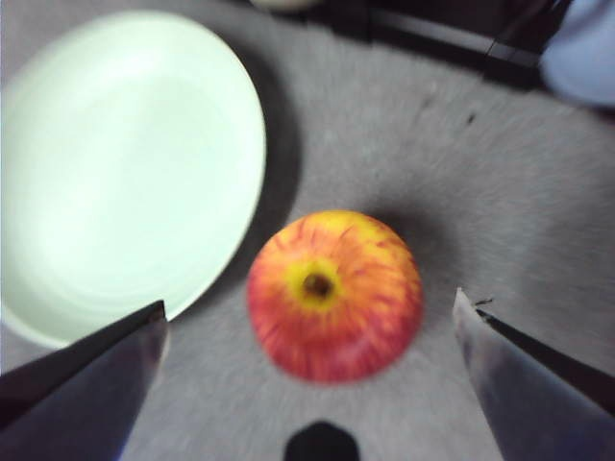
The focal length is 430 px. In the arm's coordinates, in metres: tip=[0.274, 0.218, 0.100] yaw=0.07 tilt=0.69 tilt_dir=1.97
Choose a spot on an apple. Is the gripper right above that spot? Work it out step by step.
Apple: pixel (334, 293)
Going straight down, the gripper lands at: (333, 319)
Error right in the image ≈ 0.001 m
Error up in the image ≈ 0.010 m
Image right, in the arm's axes = (cos(yaw), sin(yaw)) = (cos(0.07), sin(0.07)) = (0.998, 0.070)
Image up, in the arm's axes = (-sin(yaw), cos(yaw)) = (-0.070, 0.998)
Move = error right · image right + error up · image up = 0.001 · (0.998, 0.070) + 0.010 · (-0.070, 0.998) = (0.000, 0.010) m
Goal = tip + move = (0.274, 0.218) + (0.000, 0.010) = (0.274, 0.228) m
Distance to move = √(0.000² + 0.010²) = 0.010 m
Lined up (within 0.02 m)? 0.010 < 0.02, so yes
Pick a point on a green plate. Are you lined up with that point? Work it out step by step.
Green plate: pixel (115, 163)
Going straight down, the gripper lands at: (333, 319)
Error right in the image ≈ -0.149 m
Error up in the image ≈ 0.101 m
Image right, in the arm's axes = (cos(yaw), sin(yaw)) = (cos(0.07), sin(0.07)) = (0.998, 0.070)
Image up, in the arm's axes = (-sin(yaw), cos(yaw)) = (-0.070, 0.998)
Move = error right · image right + error up · image up = -0.149 · (0.998, 0.070) + 0.101 · (-0.070, 0.998) = (-0.156, 0.090) m
Goal = tip + move = (0.274, 0.218) + (-0.156, 0.090) = (0.118, 0.308) m
Distance to move = √((-0.156)² + 0.090²) = 0.180 m
Lined up (within 0.02 m)? 0.180 ≥ 0.02, so no
